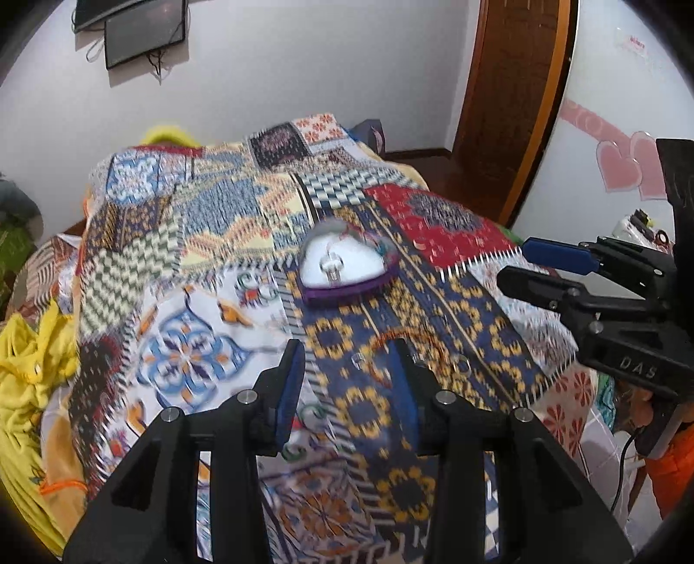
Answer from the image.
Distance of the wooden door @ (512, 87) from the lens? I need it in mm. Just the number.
1180
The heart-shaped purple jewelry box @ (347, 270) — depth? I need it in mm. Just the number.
250
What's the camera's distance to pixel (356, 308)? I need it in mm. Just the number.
248
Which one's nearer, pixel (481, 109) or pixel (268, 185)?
pixel (268, 185)
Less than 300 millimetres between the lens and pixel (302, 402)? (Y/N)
Y
